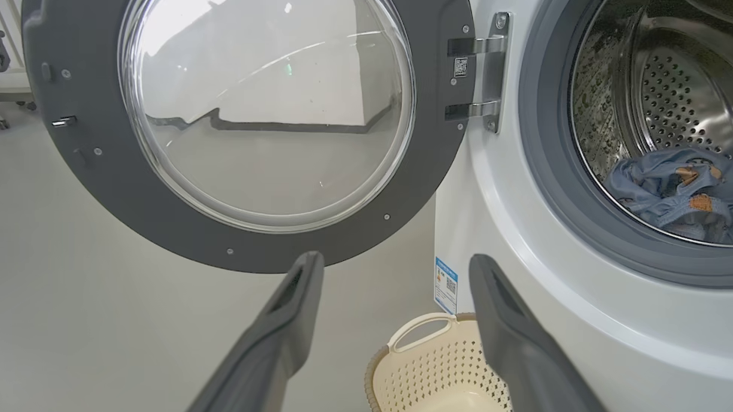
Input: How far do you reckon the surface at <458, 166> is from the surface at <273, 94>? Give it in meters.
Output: 0.276
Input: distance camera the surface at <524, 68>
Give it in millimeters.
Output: 390
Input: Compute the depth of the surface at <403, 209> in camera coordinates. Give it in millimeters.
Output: 475
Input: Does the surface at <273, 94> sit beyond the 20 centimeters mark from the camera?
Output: Yes.
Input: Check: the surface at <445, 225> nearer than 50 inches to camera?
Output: Yes.
